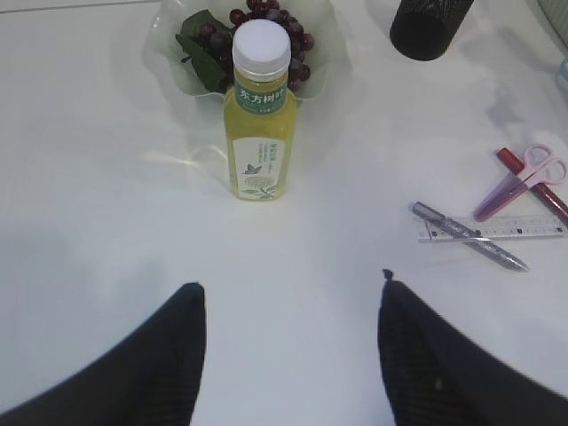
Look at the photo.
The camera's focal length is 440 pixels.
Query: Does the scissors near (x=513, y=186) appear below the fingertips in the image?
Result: No.
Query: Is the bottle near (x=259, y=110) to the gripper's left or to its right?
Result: My answer: left.
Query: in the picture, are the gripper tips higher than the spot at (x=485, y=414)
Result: Yes.
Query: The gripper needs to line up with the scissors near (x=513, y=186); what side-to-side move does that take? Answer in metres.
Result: Around 0.249 metres right.
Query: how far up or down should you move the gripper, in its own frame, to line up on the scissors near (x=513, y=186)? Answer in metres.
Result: Move 0.091 metres down.
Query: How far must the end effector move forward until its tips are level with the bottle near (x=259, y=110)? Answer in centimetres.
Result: Around 23.6 centimetres forward.
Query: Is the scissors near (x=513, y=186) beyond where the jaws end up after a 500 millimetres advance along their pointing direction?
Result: no
